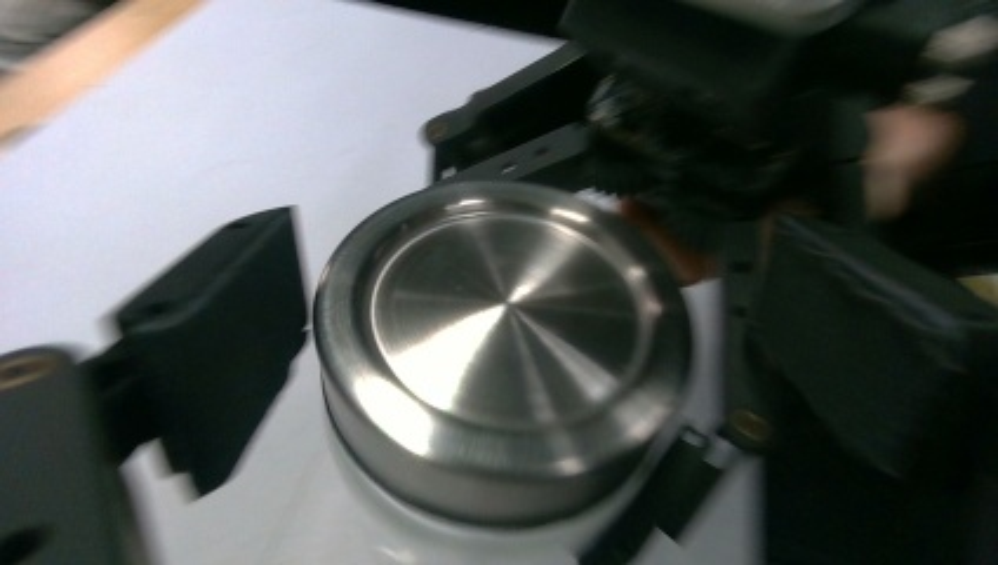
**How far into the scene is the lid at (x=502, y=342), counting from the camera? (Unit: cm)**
9.9 centimeters

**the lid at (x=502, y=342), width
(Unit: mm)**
70 millimeters

